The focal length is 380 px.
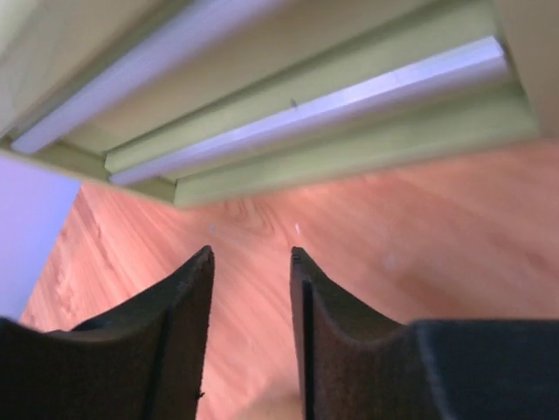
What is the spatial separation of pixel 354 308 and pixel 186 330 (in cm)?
4.3

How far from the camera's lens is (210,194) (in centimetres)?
27.7

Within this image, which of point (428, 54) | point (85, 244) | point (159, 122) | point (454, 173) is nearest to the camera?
point (428, 54)

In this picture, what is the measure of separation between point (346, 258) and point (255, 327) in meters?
0.076

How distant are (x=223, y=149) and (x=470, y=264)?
0.127m

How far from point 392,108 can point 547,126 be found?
2.41 inches

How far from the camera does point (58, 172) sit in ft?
0.771

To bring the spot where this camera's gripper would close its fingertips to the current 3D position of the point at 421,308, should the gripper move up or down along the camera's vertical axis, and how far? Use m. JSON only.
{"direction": "down", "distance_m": 0.027}

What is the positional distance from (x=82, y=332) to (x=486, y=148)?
0.174m

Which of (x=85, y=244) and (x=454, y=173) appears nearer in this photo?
(x=454, y=173)

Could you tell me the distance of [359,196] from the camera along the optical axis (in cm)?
21.2

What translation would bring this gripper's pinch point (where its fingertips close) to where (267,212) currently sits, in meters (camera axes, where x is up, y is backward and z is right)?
(0.017, -0.106, 0.002)

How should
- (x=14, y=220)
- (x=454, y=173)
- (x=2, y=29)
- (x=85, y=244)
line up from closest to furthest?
(x=2, y=29) → (x=454, y=173) → (x=85, y=244) → (x=14, y=220)

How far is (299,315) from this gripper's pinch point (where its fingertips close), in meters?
0.038

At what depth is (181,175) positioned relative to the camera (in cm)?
27.8

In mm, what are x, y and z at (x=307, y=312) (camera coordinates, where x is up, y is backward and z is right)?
(-27, -97, 7)

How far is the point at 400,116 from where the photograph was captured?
0.189 meters

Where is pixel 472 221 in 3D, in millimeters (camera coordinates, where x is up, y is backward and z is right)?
(-5, -170, 86)

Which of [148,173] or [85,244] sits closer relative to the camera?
[148,173]

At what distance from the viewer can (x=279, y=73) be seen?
0.501 ft

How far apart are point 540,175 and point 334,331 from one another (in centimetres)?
13.7

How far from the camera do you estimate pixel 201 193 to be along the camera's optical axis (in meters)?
0.283

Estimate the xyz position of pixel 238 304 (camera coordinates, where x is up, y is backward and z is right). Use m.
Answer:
(-0.063, -0.251, -0.028)

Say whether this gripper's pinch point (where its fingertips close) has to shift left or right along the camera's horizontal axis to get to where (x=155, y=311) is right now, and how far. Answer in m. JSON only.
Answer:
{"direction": "left", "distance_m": 0.017}

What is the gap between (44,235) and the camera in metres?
0.526

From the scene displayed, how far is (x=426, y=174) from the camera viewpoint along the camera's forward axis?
0.621 feet

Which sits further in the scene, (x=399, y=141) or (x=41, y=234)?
(x=41, y=234)
